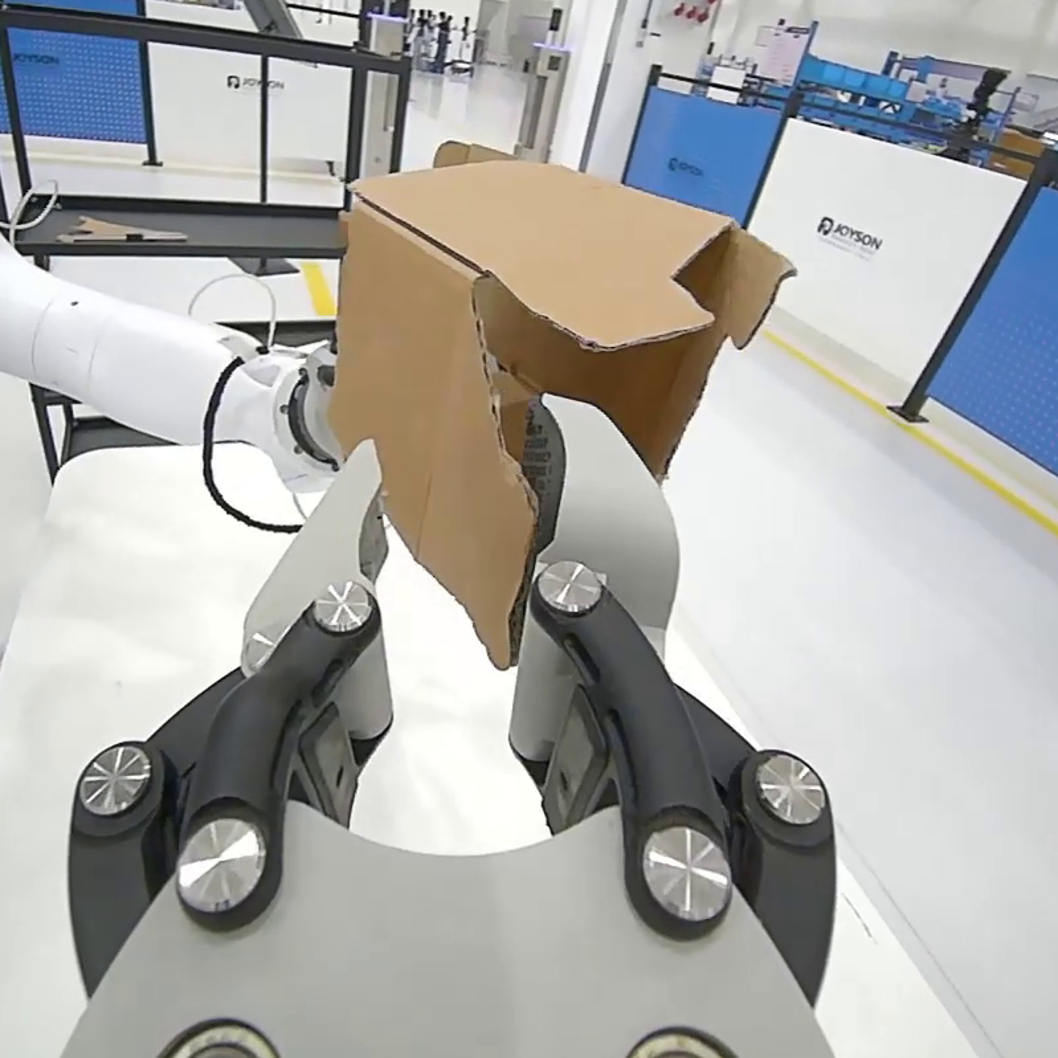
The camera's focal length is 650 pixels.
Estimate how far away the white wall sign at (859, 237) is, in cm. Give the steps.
Physical span ≈ 81.7 cm
Edge pixels: (811, 326), (908, 148)
Span in the image = √((908 − 811)² + (326 − 148)²) = 203 px
Distance = focal length × physical span / span in the image = 650 × 81.7 / 203 = 261.6 cm
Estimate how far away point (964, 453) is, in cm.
245.5
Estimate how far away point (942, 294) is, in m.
2.489
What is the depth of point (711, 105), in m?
3.239
